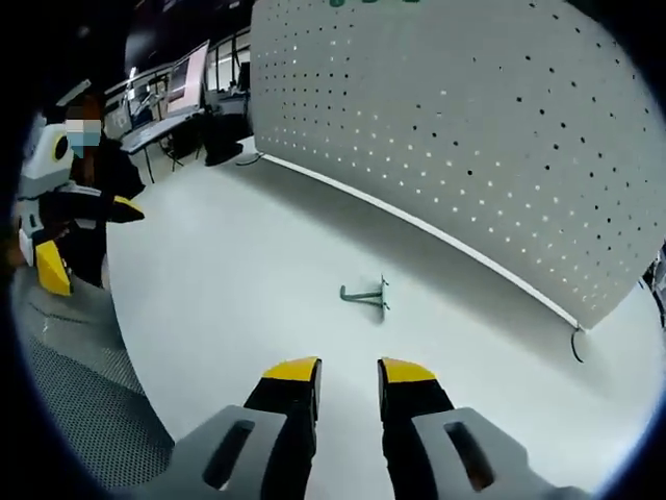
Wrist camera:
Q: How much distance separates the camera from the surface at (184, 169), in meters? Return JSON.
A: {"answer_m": 0.40}
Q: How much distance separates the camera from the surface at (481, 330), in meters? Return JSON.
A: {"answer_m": 0.19}
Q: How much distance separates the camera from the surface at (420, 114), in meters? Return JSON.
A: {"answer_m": 0.20}
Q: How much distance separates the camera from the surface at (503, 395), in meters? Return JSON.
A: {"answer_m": 0.14}
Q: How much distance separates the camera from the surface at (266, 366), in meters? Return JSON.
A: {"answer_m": 0.16}
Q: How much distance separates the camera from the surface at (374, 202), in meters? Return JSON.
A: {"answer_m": 0.32}
